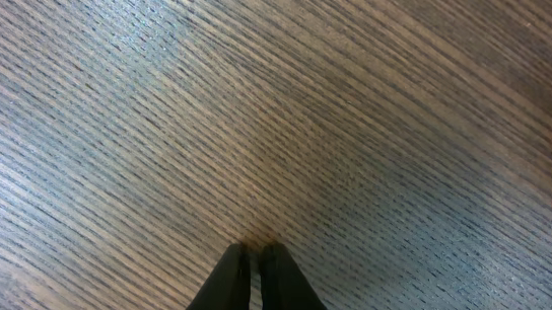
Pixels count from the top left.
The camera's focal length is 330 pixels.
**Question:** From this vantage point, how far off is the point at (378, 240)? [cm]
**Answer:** 10.2 centimeters

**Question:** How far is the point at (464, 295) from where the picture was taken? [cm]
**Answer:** 10.8 centimeters

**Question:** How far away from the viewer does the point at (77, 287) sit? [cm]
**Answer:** 9.8 centimeters

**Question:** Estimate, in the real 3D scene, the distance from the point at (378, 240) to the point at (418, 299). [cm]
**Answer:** 2.5 centimeters

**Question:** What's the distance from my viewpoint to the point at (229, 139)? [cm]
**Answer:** 9.2 centimeters

